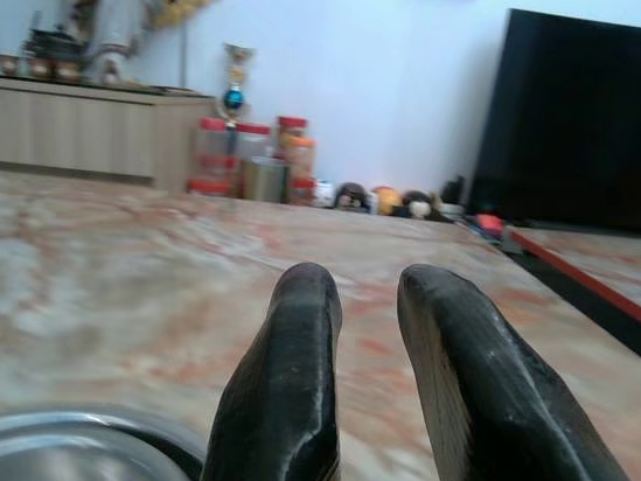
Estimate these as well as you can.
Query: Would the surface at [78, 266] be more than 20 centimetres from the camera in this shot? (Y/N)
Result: Y
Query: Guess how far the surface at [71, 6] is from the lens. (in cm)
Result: about 122 centimetres
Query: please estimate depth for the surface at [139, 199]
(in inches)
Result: about 30 inches
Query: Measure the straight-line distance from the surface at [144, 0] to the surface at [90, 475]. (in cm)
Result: about 146 centimetres
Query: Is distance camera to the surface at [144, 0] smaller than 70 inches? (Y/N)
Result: Y
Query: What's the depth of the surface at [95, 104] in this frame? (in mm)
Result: about 945 millimetres
